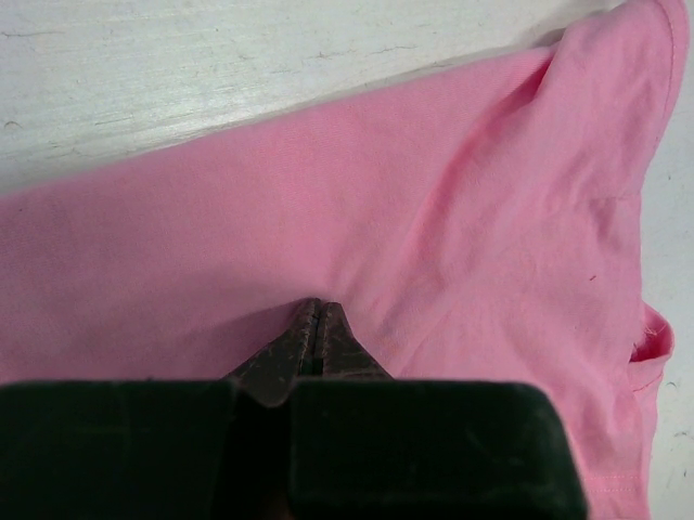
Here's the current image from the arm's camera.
### Of the spot at (167, 412) and the spot at (690, 398), which one is farther from the camera?
spot at (690, 398)

### What is the true 3D distance from the spot at (79, 207) to the spot at (114, 326) (cm)?
3.5

### Which is closer to the camera if you compare the spot at (270, 393) and the spot at (31, 121)?
spot at (270, 393)

### What's the camera depth reading for the spot at (172, 191) (cm)?
12.3

### How far into the scene is the spot at (114, 326), counting from the camera (cm)?
12.2

### Tell me the distance from the camera to the spot at (79, 207). In cm, please.
11.3

